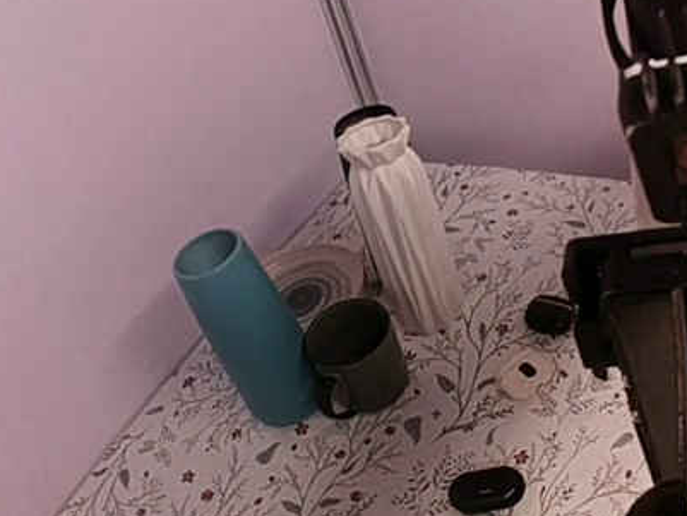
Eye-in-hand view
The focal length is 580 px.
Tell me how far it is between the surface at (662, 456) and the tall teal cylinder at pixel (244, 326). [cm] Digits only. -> 43.9
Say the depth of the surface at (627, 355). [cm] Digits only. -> 14.2
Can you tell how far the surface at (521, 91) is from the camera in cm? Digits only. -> 80.3
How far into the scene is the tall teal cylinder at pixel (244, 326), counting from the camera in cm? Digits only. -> 52.9
